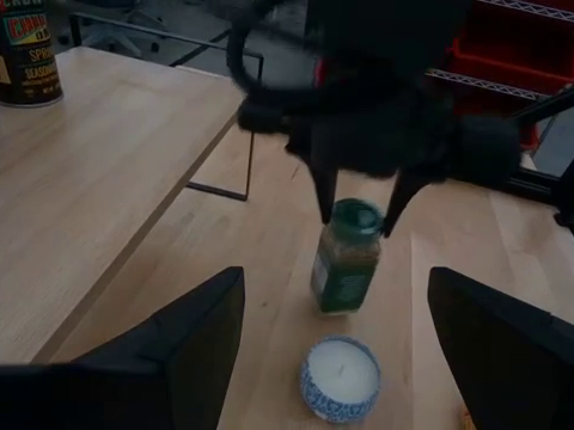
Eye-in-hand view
[request] What's farther from the viewpoint: the surface at 496,277 or the surface at 116,66?
[reply] the surface at 496,277
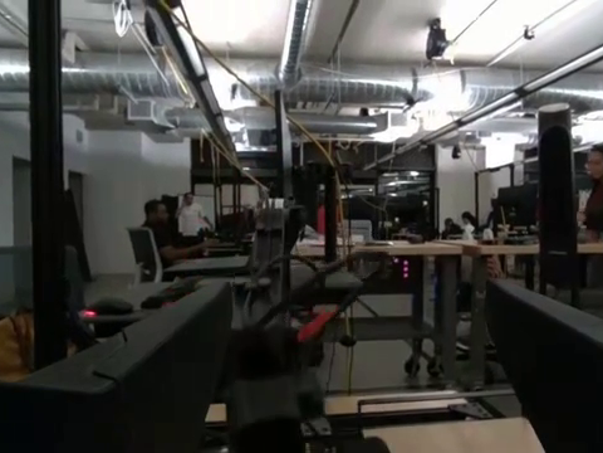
[request] What's farther from the viewpoint: the surface at 8,251 or the surface at 513,251?
[reply] the surface at 513,251
